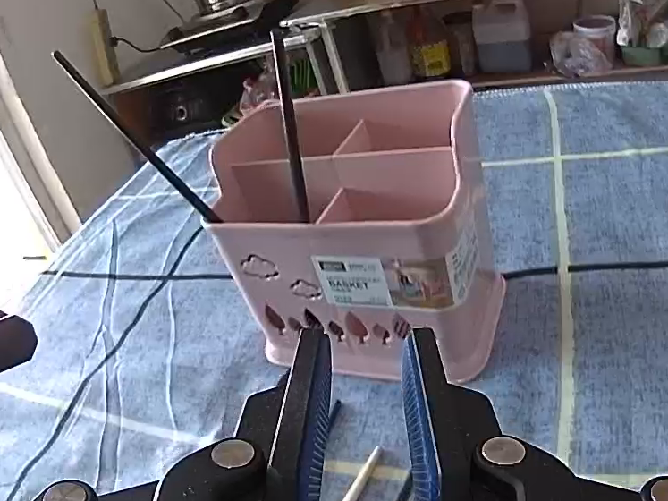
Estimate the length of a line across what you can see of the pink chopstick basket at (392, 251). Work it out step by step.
Real size ≈ 17.4 cm
Opposite edges: (332, 96), (373, 376)
Size in pixels = √((373 − 332)² + (376 − 96)²) = 283 px
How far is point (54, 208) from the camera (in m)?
1.466
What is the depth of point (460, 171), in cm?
26.4
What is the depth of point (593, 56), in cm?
140.5
